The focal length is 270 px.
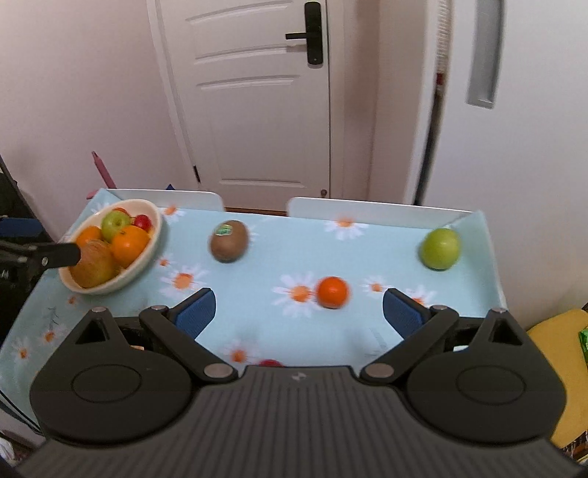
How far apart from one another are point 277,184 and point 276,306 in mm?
1220

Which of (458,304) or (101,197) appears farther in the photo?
(101,197)

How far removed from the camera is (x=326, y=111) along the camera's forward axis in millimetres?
1145

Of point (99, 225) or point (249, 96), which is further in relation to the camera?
point (249, 96)

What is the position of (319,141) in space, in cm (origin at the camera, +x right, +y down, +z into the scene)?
(10.3, -39.9, 125.7)

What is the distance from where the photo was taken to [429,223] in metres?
0.37

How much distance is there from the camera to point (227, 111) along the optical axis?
122.7cm

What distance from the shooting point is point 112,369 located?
48 millimetres

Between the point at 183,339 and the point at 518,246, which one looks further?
the point at 518,246

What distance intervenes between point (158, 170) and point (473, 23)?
4.599 ft

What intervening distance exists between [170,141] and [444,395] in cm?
154.2

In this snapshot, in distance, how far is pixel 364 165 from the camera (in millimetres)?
1301

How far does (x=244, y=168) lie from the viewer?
4.754 ft

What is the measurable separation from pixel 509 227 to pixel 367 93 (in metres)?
0.85

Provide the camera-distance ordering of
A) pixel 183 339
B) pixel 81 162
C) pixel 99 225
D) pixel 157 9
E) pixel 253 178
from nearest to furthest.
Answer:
pixel 183 339 → pixel 99 225 → pixel 81 162 → pixel 157 9 → pixel 253 178

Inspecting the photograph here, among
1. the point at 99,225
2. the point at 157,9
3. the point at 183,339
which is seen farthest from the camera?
the point at 157,9

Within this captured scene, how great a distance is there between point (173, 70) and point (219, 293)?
1.26 metres

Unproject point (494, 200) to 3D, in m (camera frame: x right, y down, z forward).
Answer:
(0.350, -0.045, 0.395)

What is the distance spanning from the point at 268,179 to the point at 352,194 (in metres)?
0.46

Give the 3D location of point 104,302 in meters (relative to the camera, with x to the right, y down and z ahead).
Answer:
(-0.273, 0.108, 0.307)

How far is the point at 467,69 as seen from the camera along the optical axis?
27.4cm

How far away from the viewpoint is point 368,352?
0.26 metres

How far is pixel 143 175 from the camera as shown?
1157 mm
